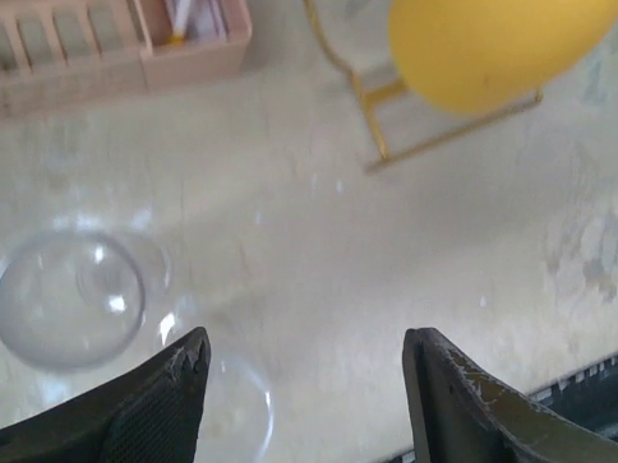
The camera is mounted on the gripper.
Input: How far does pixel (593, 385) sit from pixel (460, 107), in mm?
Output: 369 mm
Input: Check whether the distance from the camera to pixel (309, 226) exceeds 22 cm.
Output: Yes
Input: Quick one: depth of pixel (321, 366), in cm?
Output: 44.5 cm
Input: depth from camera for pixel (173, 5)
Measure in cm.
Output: 40.6 cm
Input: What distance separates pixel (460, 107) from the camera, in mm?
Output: 264 mm
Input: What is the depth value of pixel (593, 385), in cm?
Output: 49.8 cm
